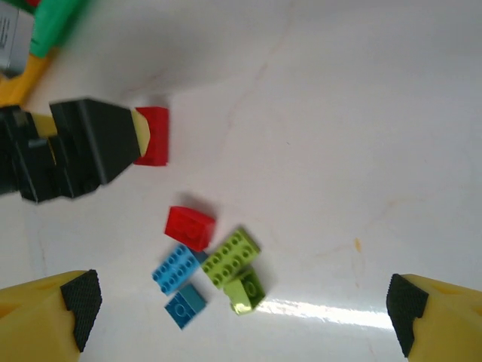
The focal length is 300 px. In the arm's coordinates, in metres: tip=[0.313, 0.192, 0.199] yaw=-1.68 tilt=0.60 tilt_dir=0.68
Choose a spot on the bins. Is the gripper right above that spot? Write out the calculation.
Bins: at (56, 19)
Spot straight below the gripper: (334, 209)
Offset right in the picture ≈ -0.323 m
Offset up in the picture ≈ 0.213 m
Picture right, in the arm's axes = (cos(yaw), sin(yaw)) = (cos(-1.68), sin(-1.68)) = (-0.109, -0.994)
Picture up, in the arm's axes = (-sin(yaw), cos(yaw)) = (0.994, -0.109)
Move = offset right × picture right + offset up × picture up = -0.323 × (-0.109, -0.994) + 0.213 × (0.994, -0.109) = (0.247, 0.298) m
Goal = tip + move = (0.313, 0.192) + (0.247, 0.298) = (0.560, 0.490) m
Distance to move = √(0.247² + 0.298²) = 0.387 m
Lined up (within 0.02 m)? 0.387 ≥ 0.02, so no
